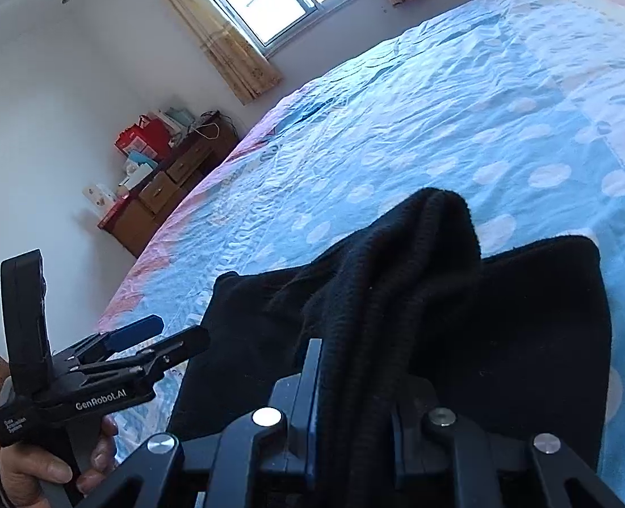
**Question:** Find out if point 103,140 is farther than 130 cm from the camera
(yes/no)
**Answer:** Yes

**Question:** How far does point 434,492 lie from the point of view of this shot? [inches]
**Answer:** Around 2.4 in

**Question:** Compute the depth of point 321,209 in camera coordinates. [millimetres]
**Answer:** Around 389 mm

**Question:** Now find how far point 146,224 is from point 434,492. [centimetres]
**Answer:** Around 228.9 cm

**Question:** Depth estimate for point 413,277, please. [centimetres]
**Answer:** Around 10.5 cm

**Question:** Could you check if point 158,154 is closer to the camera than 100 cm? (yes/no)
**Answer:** No

